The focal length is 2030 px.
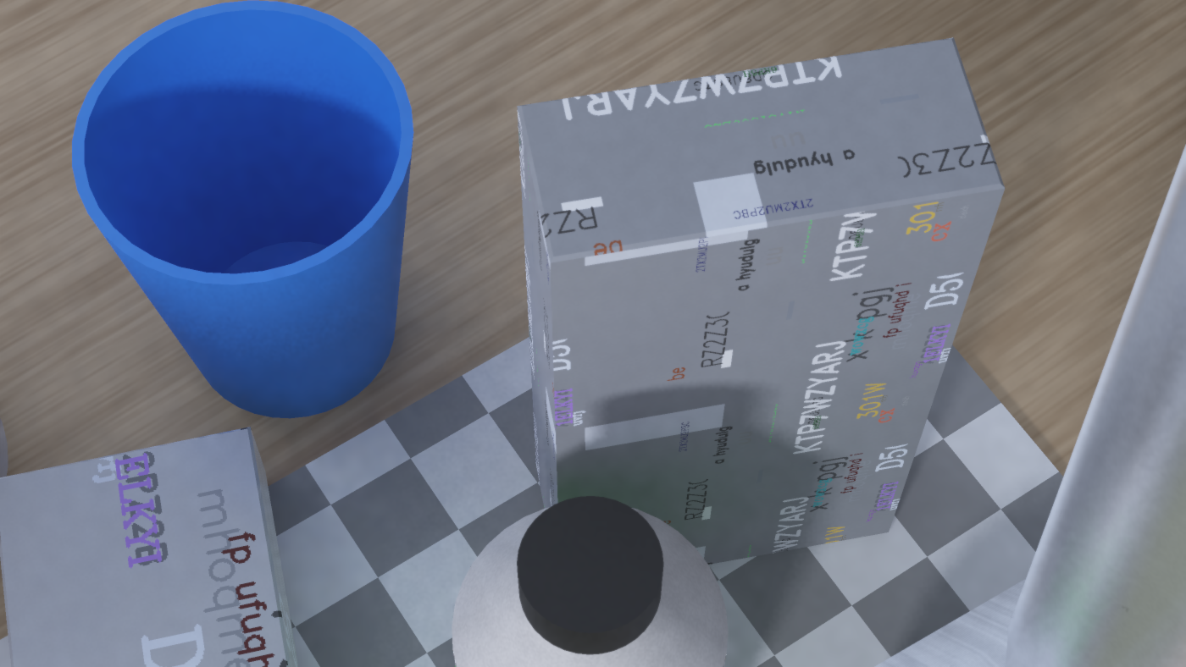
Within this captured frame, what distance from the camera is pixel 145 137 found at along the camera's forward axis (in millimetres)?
530

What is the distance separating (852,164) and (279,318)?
6.58 inches

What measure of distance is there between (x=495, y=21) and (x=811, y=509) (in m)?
0.20

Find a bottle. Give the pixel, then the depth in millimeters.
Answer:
[590,594], 411 millimeters

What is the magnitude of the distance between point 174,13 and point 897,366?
28.9 centimetres

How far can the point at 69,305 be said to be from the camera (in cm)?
58.9

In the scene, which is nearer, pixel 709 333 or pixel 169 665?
pixel 709 333

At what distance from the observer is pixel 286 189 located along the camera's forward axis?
22.65 inches

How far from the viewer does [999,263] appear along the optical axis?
1.957 feet

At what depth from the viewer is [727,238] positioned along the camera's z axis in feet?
1.30

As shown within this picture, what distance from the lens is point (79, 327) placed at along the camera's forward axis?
0.59m

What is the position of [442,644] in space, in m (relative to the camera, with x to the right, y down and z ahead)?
(-0.040, 0.082, 0.538)

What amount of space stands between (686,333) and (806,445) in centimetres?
7.6

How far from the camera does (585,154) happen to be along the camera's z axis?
401 mm

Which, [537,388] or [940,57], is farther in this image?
[537,388]

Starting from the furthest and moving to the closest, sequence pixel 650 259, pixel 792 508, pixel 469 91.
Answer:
pixel 469 91 → pixel 792 508 → pixel 650 259

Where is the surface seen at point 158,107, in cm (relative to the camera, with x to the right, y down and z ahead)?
(-11.3, -5.9, 52.9)

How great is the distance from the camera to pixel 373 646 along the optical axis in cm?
53.8
